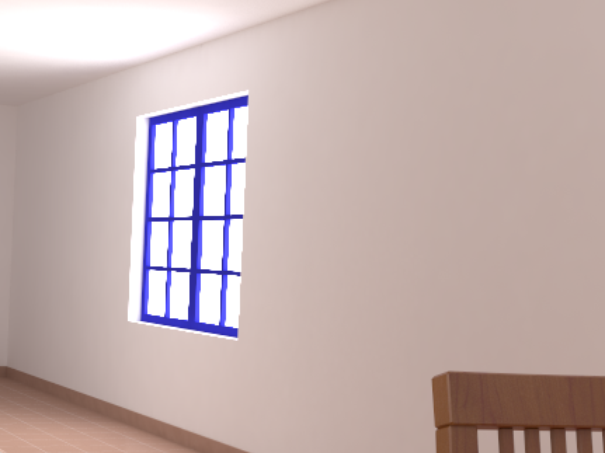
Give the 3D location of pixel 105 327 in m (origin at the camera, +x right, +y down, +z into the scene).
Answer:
(-1.43, 0.74, 8.99)

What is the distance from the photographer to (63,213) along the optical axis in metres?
9.96

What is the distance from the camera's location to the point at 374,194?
235 inches

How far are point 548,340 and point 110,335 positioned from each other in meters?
4.68

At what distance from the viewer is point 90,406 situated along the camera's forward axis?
917 cm

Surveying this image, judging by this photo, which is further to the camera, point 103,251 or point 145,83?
point 103,251

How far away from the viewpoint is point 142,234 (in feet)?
28.4

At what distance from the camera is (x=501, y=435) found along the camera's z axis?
4.37 ft

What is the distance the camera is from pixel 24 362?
1072 cm

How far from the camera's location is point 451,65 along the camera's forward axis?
18.0 ft

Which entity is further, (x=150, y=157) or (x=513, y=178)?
(x=150, y=157)

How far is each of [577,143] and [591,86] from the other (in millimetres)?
214

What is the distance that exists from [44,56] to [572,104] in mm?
4553

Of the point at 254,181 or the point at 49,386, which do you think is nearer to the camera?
the point at 254,181

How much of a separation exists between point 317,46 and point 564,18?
72.9 inches

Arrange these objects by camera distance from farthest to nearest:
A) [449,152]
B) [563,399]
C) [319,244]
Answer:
[319,244]
[449,152]
[563,399]

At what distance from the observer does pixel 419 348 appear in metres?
5.57

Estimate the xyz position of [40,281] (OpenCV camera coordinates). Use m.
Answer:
(-2.23, 0.46, 10.43)

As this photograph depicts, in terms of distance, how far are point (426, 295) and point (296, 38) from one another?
5.98 ft

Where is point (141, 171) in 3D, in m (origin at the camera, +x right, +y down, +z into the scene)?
(-1.13, -0.38, 8.67)

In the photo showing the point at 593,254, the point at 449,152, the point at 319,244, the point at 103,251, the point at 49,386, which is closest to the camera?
the point at 593,254

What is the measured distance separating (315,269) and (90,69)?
326 centimetres

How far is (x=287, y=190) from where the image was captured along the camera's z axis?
264 inches
